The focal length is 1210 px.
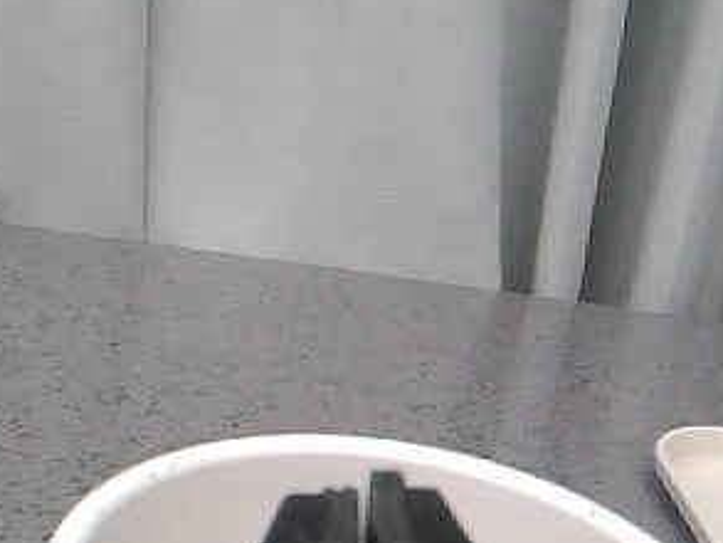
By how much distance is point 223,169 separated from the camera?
0.636 metres

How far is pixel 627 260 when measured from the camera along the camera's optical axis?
2.214 ft

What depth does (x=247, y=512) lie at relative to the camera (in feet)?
0.657

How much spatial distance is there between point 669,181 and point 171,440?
13.93 inches

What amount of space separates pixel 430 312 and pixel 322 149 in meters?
0.107

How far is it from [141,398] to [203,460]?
24.8cm

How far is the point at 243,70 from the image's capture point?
62.6 centimetres

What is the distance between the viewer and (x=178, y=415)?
42.7cm

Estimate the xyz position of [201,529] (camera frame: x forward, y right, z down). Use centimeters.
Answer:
(19.4, -2.6, 4.2)

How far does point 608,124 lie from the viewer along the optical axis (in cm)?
64.8

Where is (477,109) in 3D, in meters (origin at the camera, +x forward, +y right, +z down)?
(0.623, 0.060, -0.083)

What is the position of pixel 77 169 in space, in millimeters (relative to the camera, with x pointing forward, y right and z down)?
(621, -145, -52)

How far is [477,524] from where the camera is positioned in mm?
212

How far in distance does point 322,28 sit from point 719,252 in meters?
0.258

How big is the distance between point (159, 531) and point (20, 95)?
45.8 cm

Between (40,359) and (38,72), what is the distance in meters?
0.197

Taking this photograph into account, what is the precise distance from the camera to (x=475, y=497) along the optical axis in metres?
0.204

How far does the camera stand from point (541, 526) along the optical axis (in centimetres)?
20.0
